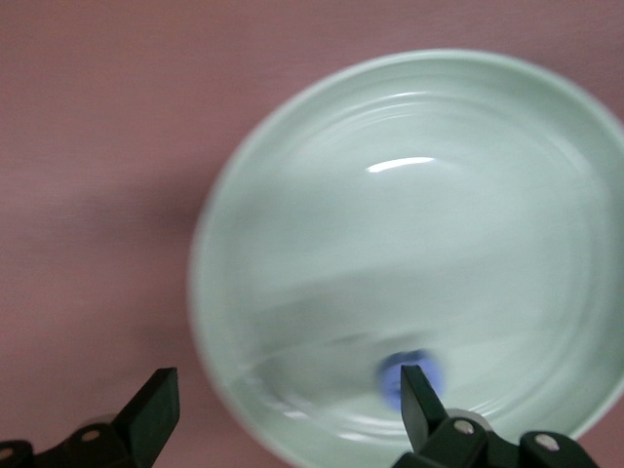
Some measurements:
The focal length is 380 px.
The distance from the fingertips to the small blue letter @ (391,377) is 0.056 m.
